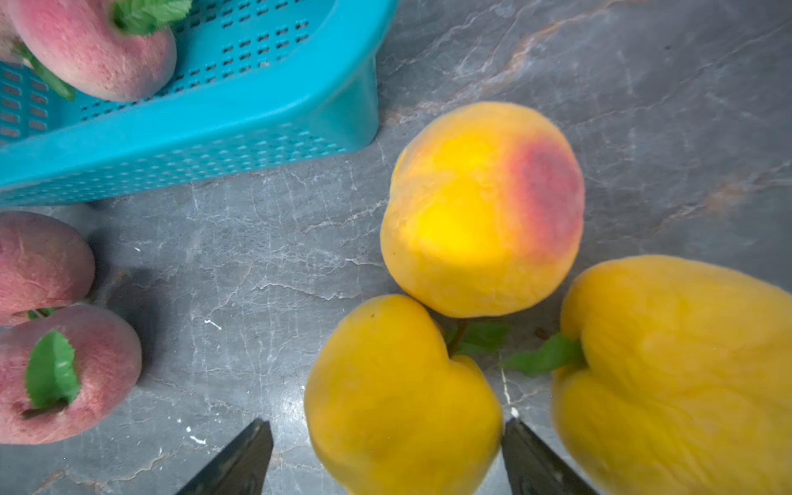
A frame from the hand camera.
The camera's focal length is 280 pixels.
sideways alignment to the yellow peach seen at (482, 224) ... right by 3cm
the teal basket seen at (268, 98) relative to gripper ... left by 3cm, up by 9cm and forward by 1cm
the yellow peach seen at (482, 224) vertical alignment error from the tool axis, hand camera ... up by 6cm
